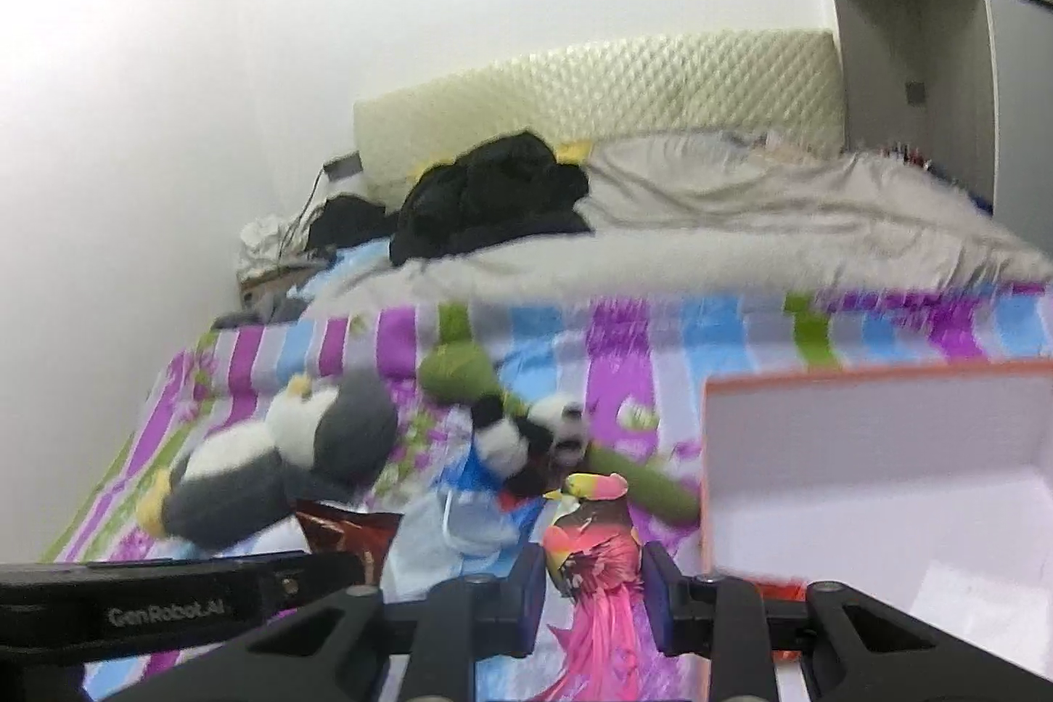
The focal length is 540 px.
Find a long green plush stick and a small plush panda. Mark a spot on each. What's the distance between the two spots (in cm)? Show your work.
Long green plush stick: pixel (457, 372), depth ~ 65.0 cm
Small plush panda: pixel (538, 447), depth ~ 47.7 cm
Offset across the image ~ 14.6 cm
Depth offset = 65.0 - 47.7 = 17.3 cm
Straight-line distance = sqrt(offset across the image**2 + depth offset**2) = sqrt(14.6**2 + 17.3**2) = 22.6 cm
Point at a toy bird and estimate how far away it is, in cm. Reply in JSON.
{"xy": [590, 542], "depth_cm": 15.2}
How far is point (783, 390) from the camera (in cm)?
39.1
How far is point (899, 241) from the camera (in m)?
0.726
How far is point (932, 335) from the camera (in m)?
0.590
